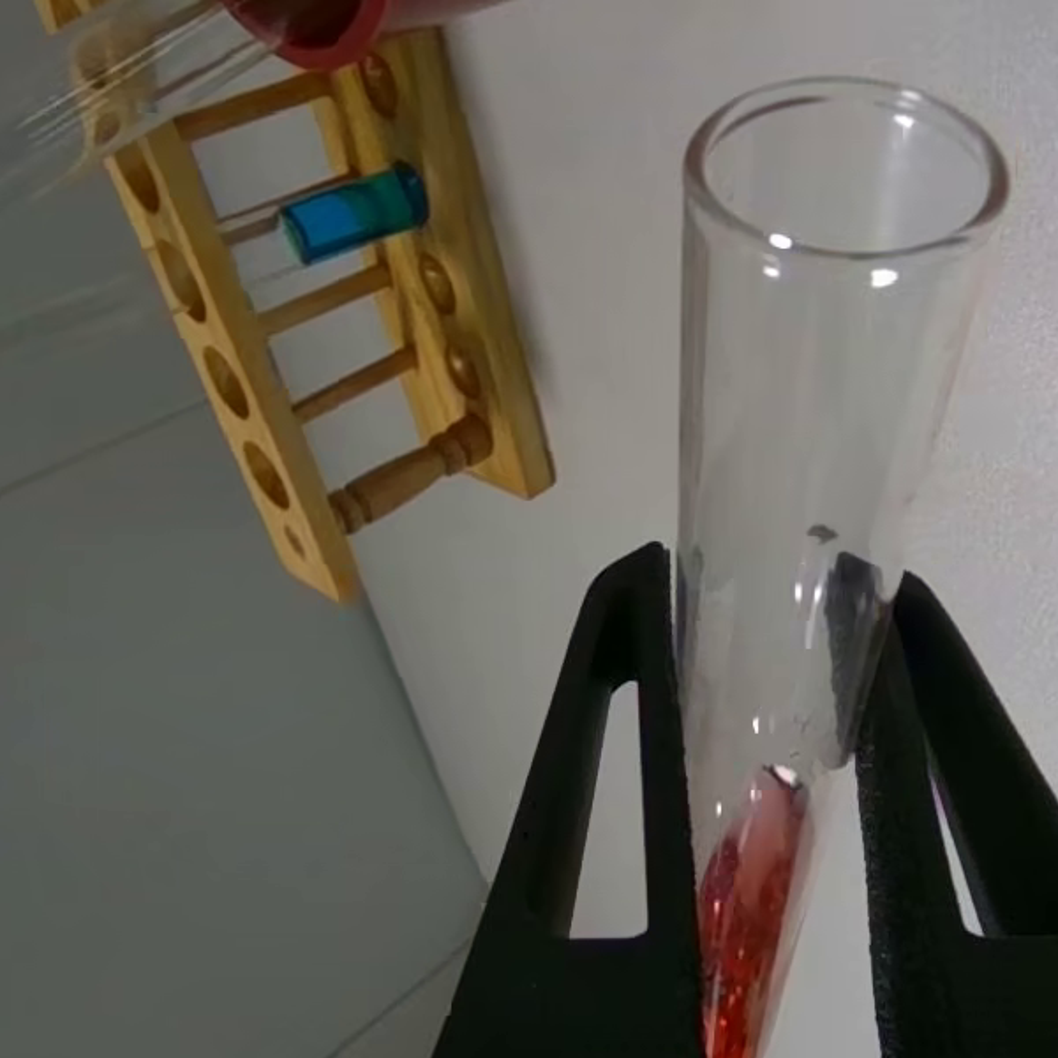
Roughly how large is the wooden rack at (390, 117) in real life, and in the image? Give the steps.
Physical size ≈ 12.6 cm
Edge pixels: (268, 84), (425, 488)
Apparent size = √((425 − 268)² + (488 − 84)²) = 433 px
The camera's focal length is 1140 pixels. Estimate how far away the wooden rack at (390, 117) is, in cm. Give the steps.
Distance from the camera = focal length × physical size / apparent size = 1140 × 12.6 / 433 = 33.2 cm
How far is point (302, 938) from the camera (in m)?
0.685
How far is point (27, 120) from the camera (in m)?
0.448
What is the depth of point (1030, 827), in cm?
9.1
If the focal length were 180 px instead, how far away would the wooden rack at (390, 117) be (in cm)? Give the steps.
Distance from the camera = focal length × physical size / apparent size = 180 × 12.6 / 433 = 5.2 cm
